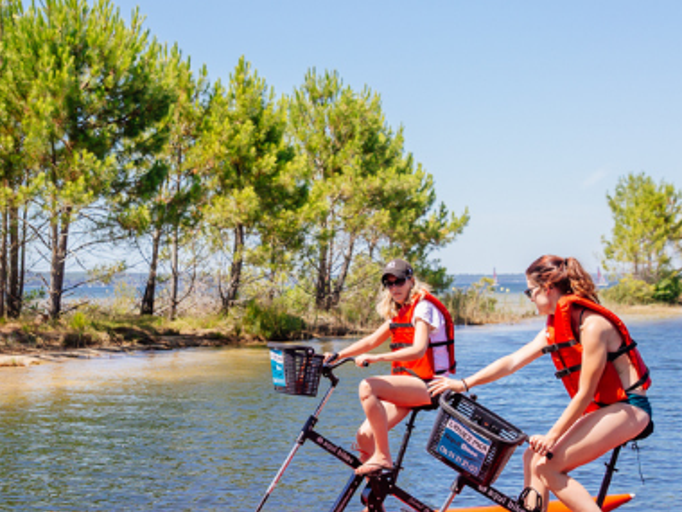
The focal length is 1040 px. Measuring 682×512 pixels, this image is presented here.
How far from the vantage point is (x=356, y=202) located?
43.3 metres

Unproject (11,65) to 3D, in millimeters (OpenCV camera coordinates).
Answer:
(-9726, -5633, 29884)

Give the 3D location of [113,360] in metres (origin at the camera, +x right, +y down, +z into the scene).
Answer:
(-6.30, 2.89, 28.26)

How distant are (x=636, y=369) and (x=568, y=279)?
669 mm

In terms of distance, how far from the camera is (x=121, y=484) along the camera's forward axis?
1205 centimetres

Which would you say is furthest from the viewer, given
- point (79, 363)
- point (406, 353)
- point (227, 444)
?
point (79, 363)

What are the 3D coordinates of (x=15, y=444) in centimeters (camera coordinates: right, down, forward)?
(-471, 273, 1460)

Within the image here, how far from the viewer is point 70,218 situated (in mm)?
30818

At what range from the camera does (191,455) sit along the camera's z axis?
14171mm

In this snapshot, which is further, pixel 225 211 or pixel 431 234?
pixel 431 234

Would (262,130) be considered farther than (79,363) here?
Yes

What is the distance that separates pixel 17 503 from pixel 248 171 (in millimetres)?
26761

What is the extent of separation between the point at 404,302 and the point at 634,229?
7339 centimetres

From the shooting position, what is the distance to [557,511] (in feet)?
30.5

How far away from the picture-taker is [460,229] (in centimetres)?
4952

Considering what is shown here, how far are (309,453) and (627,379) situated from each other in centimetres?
966

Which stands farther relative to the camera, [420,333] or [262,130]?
[262,130]

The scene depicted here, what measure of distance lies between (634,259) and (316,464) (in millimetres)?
68485

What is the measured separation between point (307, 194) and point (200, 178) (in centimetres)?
531

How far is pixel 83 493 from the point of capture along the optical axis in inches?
452

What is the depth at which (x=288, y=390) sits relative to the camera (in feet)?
26.9

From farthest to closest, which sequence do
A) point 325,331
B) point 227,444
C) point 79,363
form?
point 325,331, point 79,363, point 227,444

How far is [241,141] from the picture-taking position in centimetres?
3614
